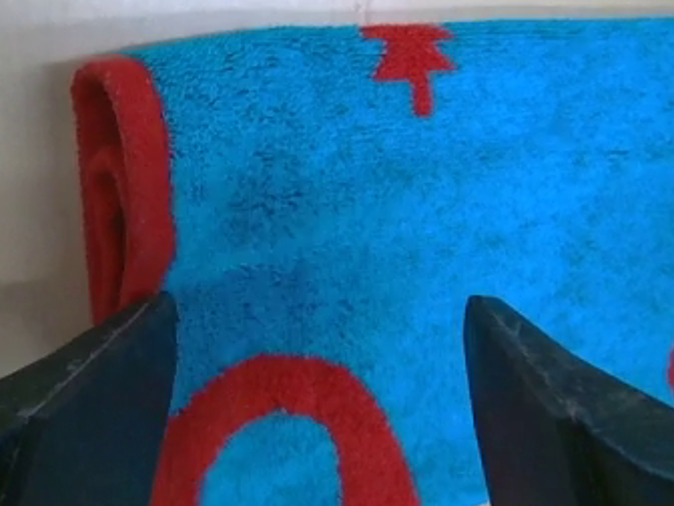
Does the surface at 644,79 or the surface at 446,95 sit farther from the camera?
surface at 644,79
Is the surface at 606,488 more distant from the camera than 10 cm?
No
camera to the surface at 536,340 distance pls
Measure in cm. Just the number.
11.6
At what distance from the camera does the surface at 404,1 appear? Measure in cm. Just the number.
19.0
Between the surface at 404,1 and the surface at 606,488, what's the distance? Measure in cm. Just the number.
14.8
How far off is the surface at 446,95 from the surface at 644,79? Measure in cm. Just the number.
7.5
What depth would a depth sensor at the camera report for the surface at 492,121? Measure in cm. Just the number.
19.5
